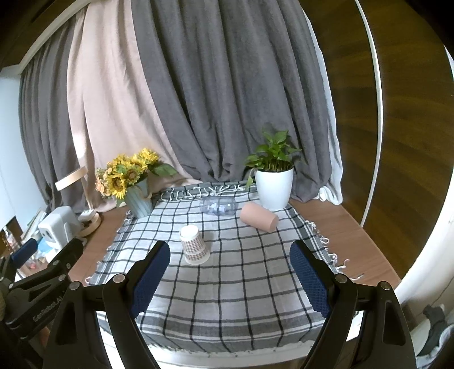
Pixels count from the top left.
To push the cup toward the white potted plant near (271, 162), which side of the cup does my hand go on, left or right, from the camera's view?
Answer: left
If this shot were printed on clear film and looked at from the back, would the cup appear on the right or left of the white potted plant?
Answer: right
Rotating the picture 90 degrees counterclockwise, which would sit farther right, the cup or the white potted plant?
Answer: the cup
